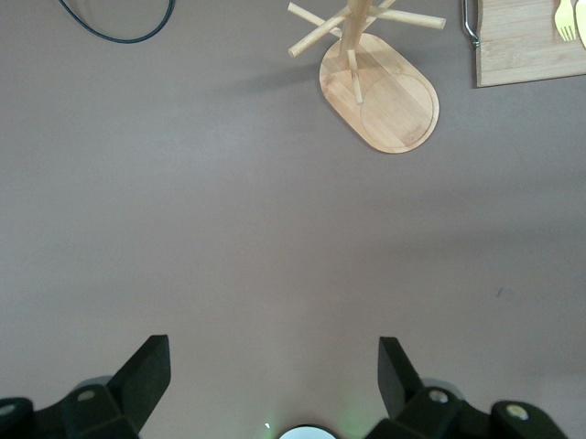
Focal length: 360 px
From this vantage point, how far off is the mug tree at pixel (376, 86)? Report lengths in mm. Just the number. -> 583
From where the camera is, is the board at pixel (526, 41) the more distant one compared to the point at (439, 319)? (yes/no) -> no
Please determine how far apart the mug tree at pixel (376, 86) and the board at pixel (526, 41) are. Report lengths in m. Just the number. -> 0.236
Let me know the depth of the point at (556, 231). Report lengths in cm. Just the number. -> 61.1
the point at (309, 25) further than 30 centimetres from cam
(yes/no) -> yes
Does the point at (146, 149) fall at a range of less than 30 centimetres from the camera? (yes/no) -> no
